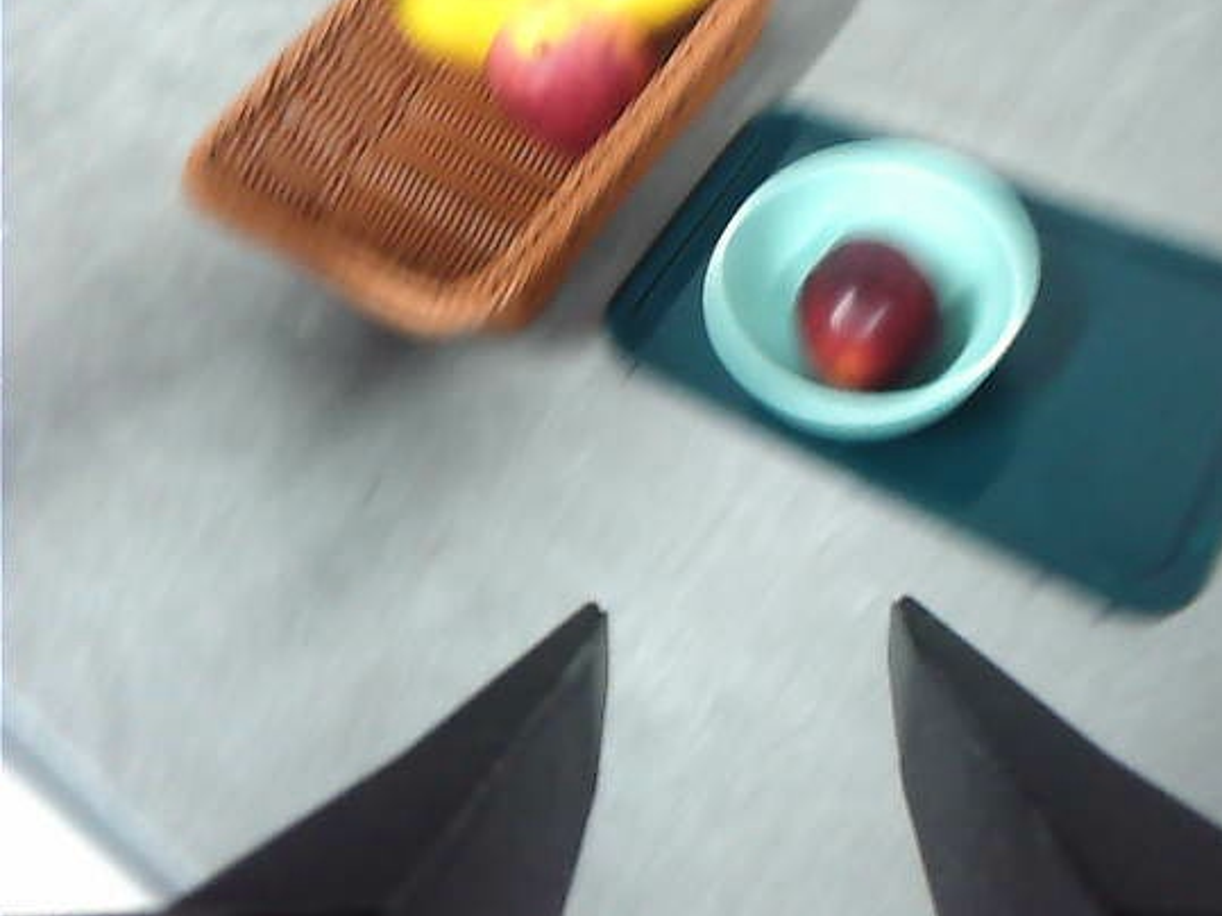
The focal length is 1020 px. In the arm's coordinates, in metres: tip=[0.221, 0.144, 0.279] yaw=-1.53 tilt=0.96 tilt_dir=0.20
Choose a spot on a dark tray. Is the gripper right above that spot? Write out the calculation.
Dark tray: pixel (1159, 416)
Going straight down, the gripper lands at: (908, 897)
Error right in the image ≈ 0.110 m
Error up in the image ≈ 0.166 m
Image right, in the arm's axes = (cos(yaw), sin(yaw)) = (cos(-1.53), sin(-1.53)) = (0.041, -0.999)
Image up, in the arm's axes = (-sin(yaw), cos(yaw)) = (0.999, 0.041)
Move = error right × image right + error up × image up = 0.110 × (0.041, -0.999) + 0.166 × (0.999, 0.041) = (0.170, -0.103) m
Goal = tip + move = (0.221, 0.144) + (0.170, -0.103) = (0.391, 0.041) m
Length of the move = √(0.170² + (-0.103)²) = 0.199 m
Lined up (within 0.02 m)? 0.199 ≥ 0.02, so no
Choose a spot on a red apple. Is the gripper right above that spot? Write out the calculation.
Red apple: pixel (567, 71)
Going straight down, the gripper lands at: (908, 897)
Error right in the image ≈ -0.117 m
Error up in the image ≈ 0.316 m
Image right, in the arm's axes = (cos(yaw), sin(yaw)) = (cos(-1.53), sin(-1.53)) = (0.041, -0.999)
Image up, in the arm's axes = (-sin(yaw), cos(yaw)) = (0.999, 0.041)
Move = error right × image right + error up × image up = -0.117 × (0.041, -0.999) + 0.316 × (0.999, 0.041) = (0.311, 0.130) m
Goal = tip + move = (0.221, 0.144) + (0.311, 0.130) = (0.532, 0.274) m
Length of the move = √(0.311² + 0.130²) = 0.337 m
Lined up (within 0.02 m)? 0.337 ≥ 0.02, so no
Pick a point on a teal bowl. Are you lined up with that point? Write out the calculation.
Teal bowl: pixel (976, 236)
Going straight down, the gripper lands at: (908, 897)
Error right in the image ≈ 0.047 m
Error up in the image ≈ 0.228 m
Image right, in the arm's axes = (cos(yaw), sin(yaw)) = (cos(-1.53), sin(-1.53)) = (0.041, -0.999)
Image up, in the arm's axes = (-sin(yaw), cos(yaw)) = (0.999, 0.041)
Move = error right × image right + error up × image up = 0.047 × (0.041, -0.999) + 0.228 × (0.999, 0.041) = (0.230, -0.038) m
Goal = tip + move = (0.221, 0.144) + (0.230, -0.038) = (0.451, 0.106) m
Length of the move = √(0.230² + (-0.038)²) = 0.233 m
Lined up (within 0.02 m)? 0.233 ≥ 0.02, so no
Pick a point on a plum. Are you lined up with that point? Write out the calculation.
Plum: pixel (869, 314)
Going straight down, the gripper lands at: (908, 897)
Error right in the image ≈ 0.005 m (measured parallel to the ground, though from here the point appears left of the landing spot)
Error up in the image ≈ 0.185 m
Image right, in the arm's axes = (cos(yaw), sin(yaw)) = (cos(-1.53), sin(-1.53)) = (0.041, -0.999)
Image up, in the arm's axes = (-sin(yaw), cos(yaw)) = (0.999, 0.041)
Move = error right × image right + error up × image up = 0.005 × (0.041, -0.999) + 0.185 × (0.999, 0.041) = (0.185, 0.003) m
Goal = tip + move = (0.221, 0.144) + (0.185, 0.003) = (0.406, 0.147) m
Length of the move = √(0.185² + 0.003²) = 0.185 m
Lined up (within 0.02 m)? 0.185 ≥ 0.02, so no
